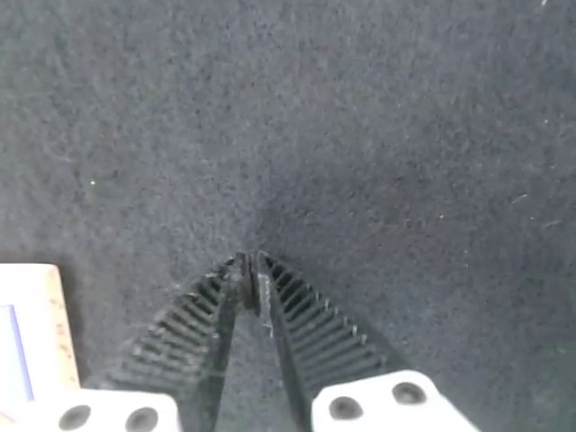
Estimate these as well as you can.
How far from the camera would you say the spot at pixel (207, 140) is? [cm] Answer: 12.0
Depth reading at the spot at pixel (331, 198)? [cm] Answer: 12.3
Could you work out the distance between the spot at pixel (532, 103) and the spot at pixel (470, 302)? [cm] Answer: 6.2
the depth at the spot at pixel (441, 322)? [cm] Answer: 13.2
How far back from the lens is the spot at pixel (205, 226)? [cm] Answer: 12.6
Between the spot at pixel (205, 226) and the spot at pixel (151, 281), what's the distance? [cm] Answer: 2.6
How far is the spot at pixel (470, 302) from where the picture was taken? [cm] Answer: 13.0
